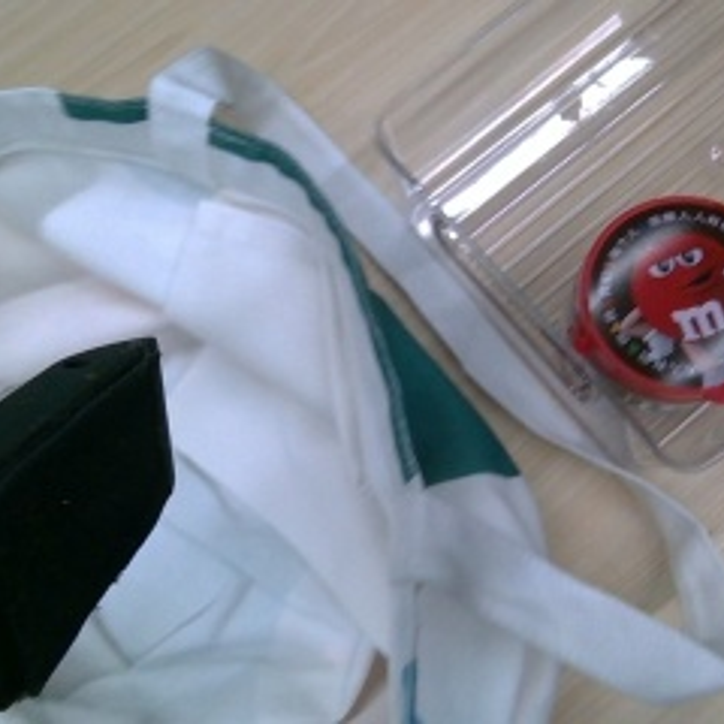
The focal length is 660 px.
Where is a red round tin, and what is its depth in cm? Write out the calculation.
Pixel: (683, 300)
Edge pixels: (665, 400), (705, 199)
Span in the image = √((705 − 665)² + (400 − 199)²) = 205 px
Real span ≈ 6.6 cm
Distance = focal length × real span / span in the image = 660 × 6.6 / 205 = 21.2 cm
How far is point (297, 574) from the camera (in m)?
0.268
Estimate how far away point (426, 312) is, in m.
0.288
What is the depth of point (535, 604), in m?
0.183
